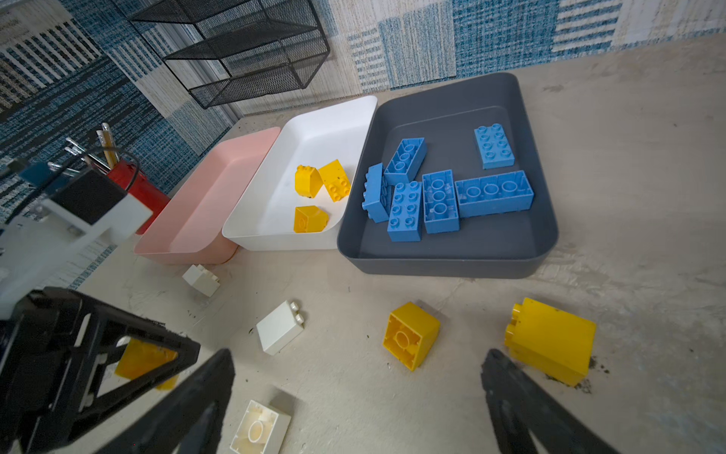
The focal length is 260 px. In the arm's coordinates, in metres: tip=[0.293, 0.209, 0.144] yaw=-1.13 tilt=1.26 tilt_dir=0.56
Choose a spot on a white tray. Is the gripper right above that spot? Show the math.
White tray: pixel (323, 136)
Spot straight below the gripper: (419, 426)
Error right in the image: about -0.105 m
Error up in the image: about 0.423 m
Image right, in the arm's axes = (cos(yaw), sin(yaw)) = (cos(-1.13), sin(-1.13)) = (0.427, -0.904)
Image up, in the arm's axes = (-sin(yaw), cos(yaw)) = (0.904, 0.427)
Move = error right * image right + error up * image up = -0.105 * (0.427, -0.904) + 0.423 * (0.904, 0.427) = (0.338, 0.276) m
Goal = tip + move = (0.293, 0.209) + (0.338, 0.276) = (0.631, 0.485) m
Distance to move = sqrt(0.338^2 + 0.276^2) = 0.436 m
Lined up (within 0.02 m)? 0.436 >= 0.02, so no
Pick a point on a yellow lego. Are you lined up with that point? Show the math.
Yellow lego: pixel (548, 338)
Spot straight below the gripper: (419, 426)
Error right in the image: about 0.093 m
Error up in the image: about 0.033 m
Image right, in the arm's axes = (cos(yaw), sin(yaw)) = (cos(-1.13), sin(-1.13)) = (0.427, -0.904)
Image up, in the arm's axes = (-sin(yaw), cos(yaw)) = (0.904, 0.427)
Move = error right * image right + error up * image up = 0.093 * (0.427, -0.904) + 0.033 * (0.904, 0.427) = (0.070, -0.070) m
Goal = tip + move = (0.293, 0.209) + (0.070, -0.070) = (0.363, 0.139) m
Distance to move = sqrt(0.070^2 + (-0.070)^2) = 0.099 m
Lined up (within 0.02 m)? 0.099 >= 0.02, so no
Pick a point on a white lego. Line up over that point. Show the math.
White lego: pixel (278, 328)
Spot straight below the gripper: (419, 426)
Error right in the image: about -0.123 m
Error up in the image: about 0.079 m
Image right, in the arm's axes = (cos(yaw), sin(yaw)) = (cos(-1.13), sin(-1.13)) = (0.427, -0.904)
Image up, in the arm's axes = (-sin(yaw), cos(yaw)) = (0.904, 0.427)
Move = error right * image right + error up * image up = -0.123 * (0.427, -0.904) + 0.079 * (0.904, 0.427) = (0.019, 0.145) m
Goal = tip + move = (0.293, 0.209) + (0.019, 0.145) = (0.312, 0.354) m
Distance to move = sqrt(0.019^2 + 0.145^2) = 0.146 m
Lined up before the move (within 0.02 m)? 0.146 >= 0.02, so no
